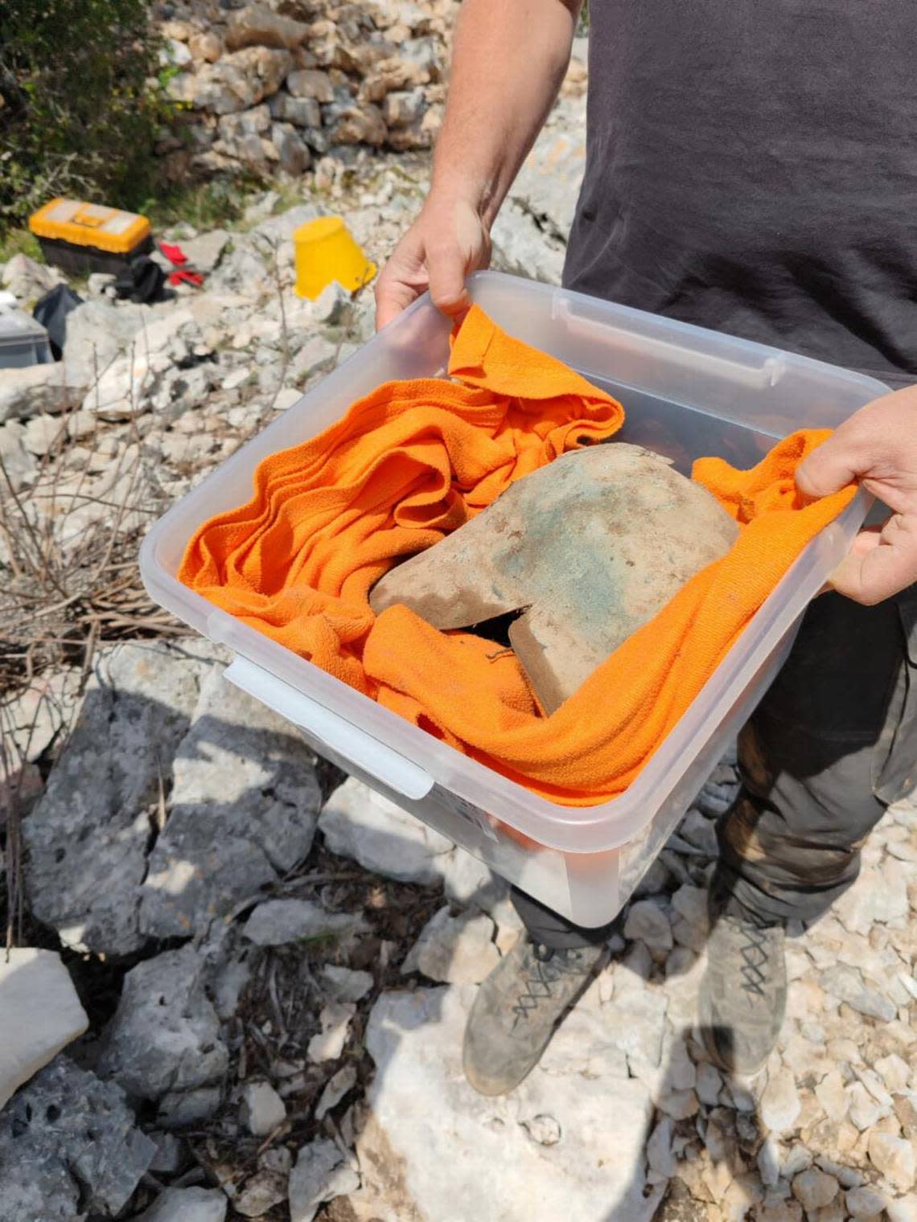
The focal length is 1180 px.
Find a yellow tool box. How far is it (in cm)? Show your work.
Location: (89, 235)
Edges: (28, 226), (152, 243)
Apparent span = sqrt((152 - 28)**2 + (243 - 226)**2) = 125 px
Actual span ~ 31.8 cm
Depth = focal length * actual span / apparent span = 1180 * 31.8 / 125 = 300.2 cm
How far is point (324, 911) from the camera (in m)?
1.705
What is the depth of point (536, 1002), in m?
1.594
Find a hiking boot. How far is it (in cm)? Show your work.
Location: (742, 992)
Edges: (740, 1076), (748, 916)
Apparent span = sqrt((748 - 740)**2 + (1076 - 916)**2) = 160 px
Actual span ~ 22.3 cm
Depth = focal length * actual span / apparent span = 1180 * 22.3 / 160 = 164.5 cm
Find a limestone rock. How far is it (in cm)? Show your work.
Location: (109, 796)
Edges: (67, 942), (153, 641)
Apparent span = sqrt((153 - 67)**2 + (942 - 641)**2) = 313 px
Actual span ~ 45.1 cm
Depth = focal length * actual span / apparent span = 1180 * 45.1 / 313 = 170.0 cm
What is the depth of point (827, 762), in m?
1.416
